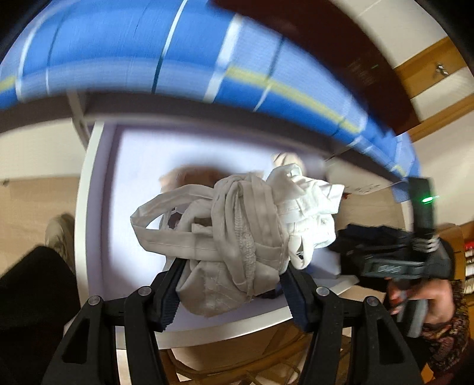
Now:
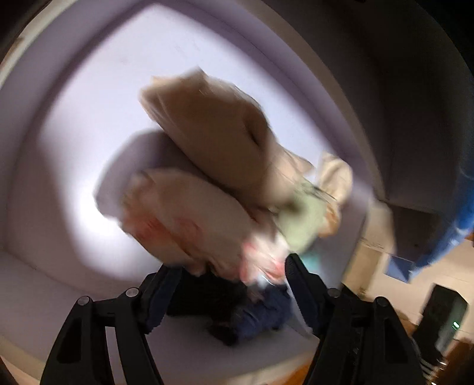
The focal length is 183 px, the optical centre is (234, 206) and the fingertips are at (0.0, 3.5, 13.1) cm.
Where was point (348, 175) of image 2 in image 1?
[294, 158]
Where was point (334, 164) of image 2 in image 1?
[282, 158]
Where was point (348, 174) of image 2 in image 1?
[294, 158]
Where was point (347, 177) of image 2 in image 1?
[295, 160]
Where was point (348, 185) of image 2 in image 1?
[298, 164]
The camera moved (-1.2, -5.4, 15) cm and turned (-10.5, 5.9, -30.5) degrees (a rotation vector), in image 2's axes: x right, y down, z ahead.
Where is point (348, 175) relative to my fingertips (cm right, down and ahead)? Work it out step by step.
Match in image 1: (294, 158)
Lens distortion: too large to triangulate
Depth ≈ 24.6 cm
Right of the camera ≈ 18.0 cm
Down from the camera ≈ -4.9 cm
From the fingertips = (right, down, depth) − fingertips = (18.0, -4.9, 24.6) − (0.0, 3.5, 13.1) = (18.0, -8.4, 11.5) cm
Between the fingers? no
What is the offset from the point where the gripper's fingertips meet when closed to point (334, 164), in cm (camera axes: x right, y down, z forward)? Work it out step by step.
Match in image 1: (282, 158)
Lens distortion: too large to triangulate
Depth ≈ 24.4 cm
Right of the camera ≈ 15.1 cm
Down from the camera ≈ -6.4 cm
From the fingertips = (right, down, depth) − fingertips = (15.1, -6.4, 24.4) − (0.0, 3.5, 13.1) = (15.1, -9.9, 11.3) cm
Between the fingers? no
